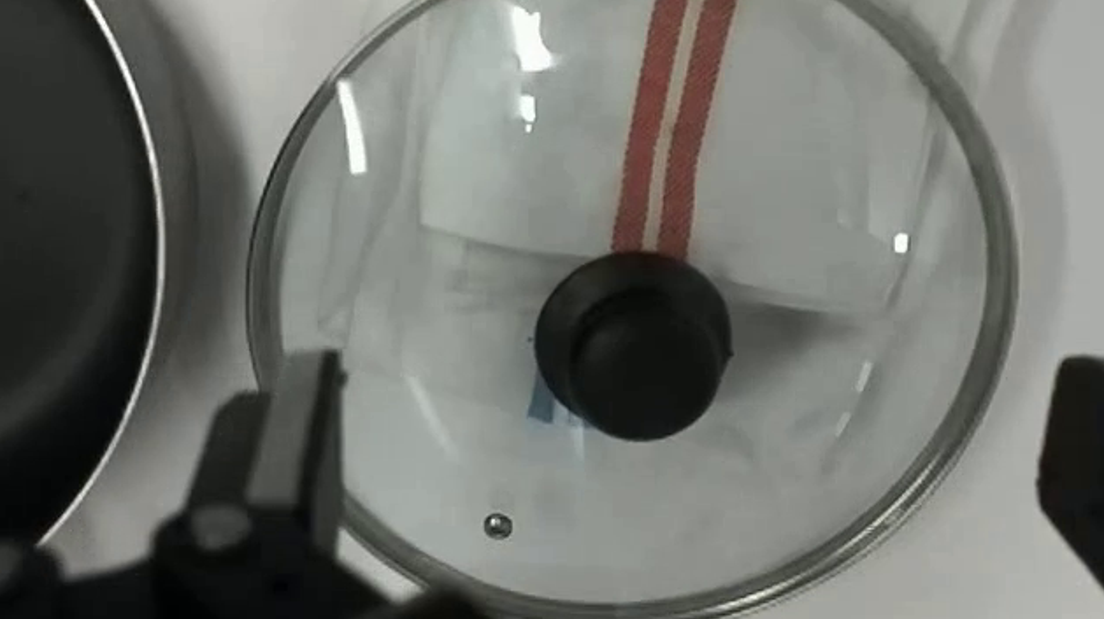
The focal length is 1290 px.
**From what you can see, is the black knob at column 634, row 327 narrow enough to fit between fingers opened to 10 cm?**
yes

**To get to the lid, what vertical direction in the photo does the black knob need to move in?**
up

